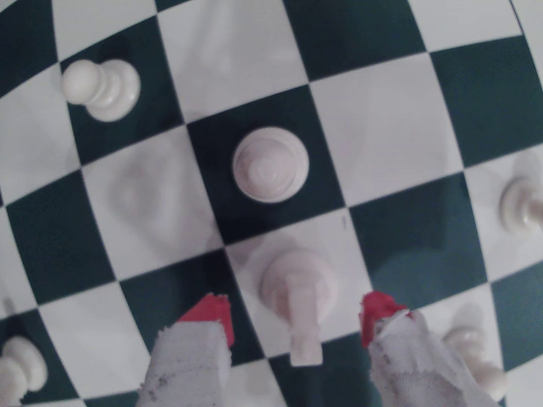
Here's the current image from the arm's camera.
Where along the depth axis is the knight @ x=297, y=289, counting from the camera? Approximately 101 millimetres
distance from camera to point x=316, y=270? Approximately 130 millimetres
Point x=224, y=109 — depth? Approximately 130 millimetres
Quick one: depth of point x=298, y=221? Approximately 132 millimetres
